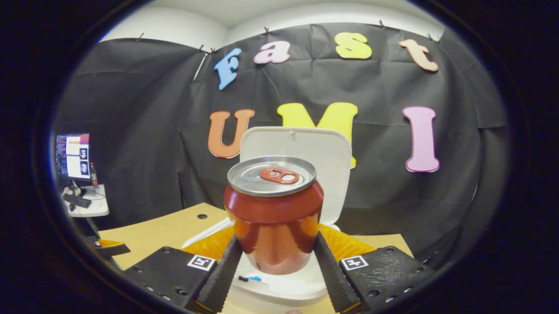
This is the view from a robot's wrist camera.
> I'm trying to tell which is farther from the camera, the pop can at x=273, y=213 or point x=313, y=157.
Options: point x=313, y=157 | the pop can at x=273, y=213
point x=313, y=157
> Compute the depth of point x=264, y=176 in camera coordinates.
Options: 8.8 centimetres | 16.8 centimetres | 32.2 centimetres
8.8 centimetres
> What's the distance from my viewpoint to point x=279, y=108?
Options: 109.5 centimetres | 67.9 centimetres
67.9 centimetres
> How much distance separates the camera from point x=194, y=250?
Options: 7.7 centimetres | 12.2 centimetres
7.7 centimetres
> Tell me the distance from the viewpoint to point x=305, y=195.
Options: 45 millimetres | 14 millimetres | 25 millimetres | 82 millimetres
82 millimetres
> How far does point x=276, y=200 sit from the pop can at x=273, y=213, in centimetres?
0.8 centimetres
